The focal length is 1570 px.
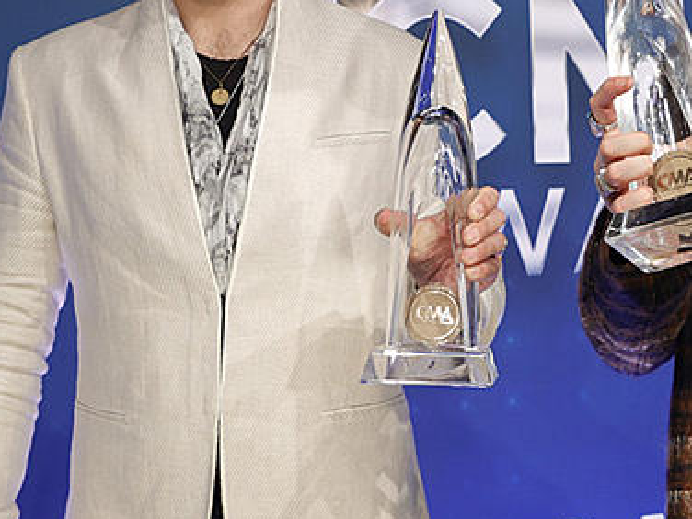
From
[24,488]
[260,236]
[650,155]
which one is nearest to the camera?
[650,155]

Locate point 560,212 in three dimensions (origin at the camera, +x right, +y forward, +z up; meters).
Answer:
(0.44, 3.22, 0.10)

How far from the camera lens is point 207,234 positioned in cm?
196

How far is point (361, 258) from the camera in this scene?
1970 millimetres

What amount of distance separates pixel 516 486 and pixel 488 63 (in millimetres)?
868

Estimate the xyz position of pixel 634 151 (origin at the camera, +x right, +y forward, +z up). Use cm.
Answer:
(29, 155, 11)

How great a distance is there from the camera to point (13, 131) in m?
2.08

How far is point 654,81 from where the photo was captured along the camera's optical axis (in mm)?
1705

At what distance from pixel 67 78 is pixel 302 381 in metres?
0.50

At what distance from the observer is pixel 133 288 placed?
1.96 m

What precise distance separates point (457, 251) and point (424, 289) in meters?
0.06

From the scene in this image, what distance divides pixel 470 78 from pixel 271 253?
131 cm

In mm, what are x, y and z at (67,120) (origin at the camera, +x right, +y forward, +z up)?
(-348, 2031, 176)

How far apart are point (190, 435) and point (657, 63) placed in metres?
0.72

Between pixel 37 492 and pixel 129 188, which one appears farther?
pixel 37 492

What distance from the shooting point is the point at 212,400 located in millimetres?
1929

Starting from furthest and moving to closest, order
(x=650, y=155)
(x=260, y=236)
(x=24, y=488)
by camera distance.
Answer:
1. (x=24, y=488)
2. (x=260, y=236)
3. (x=650, y=155)

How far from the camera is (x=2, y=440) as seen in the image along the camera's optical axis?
2.04 meters

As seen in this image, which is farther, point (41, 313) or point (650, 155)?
point (41, 313)

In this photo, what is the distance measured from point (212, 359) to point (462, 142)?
1.32 feet

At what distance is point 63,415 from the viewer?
2.97 m

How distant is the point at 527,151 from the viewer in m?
3.19
